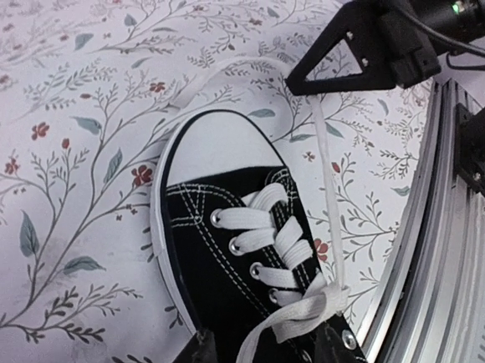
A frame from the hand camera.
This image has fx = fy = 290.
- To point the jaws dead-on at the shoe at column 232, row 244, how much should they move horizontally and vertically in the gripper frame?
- Left: 0.6in, then up: 0.3in.
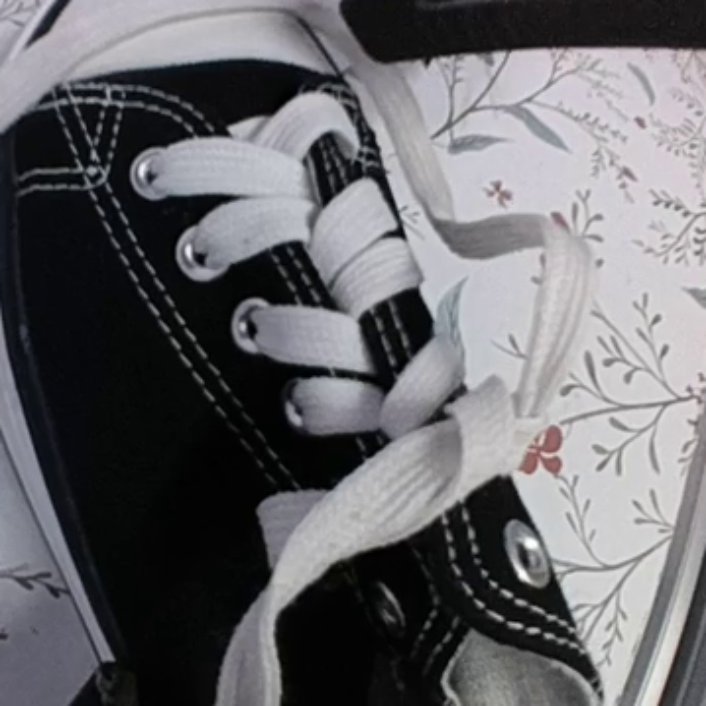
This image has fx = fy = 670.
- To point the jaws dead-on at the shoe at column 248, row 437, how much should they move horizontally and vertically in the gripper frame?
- Left: 0.0in, then up: 1.2in.
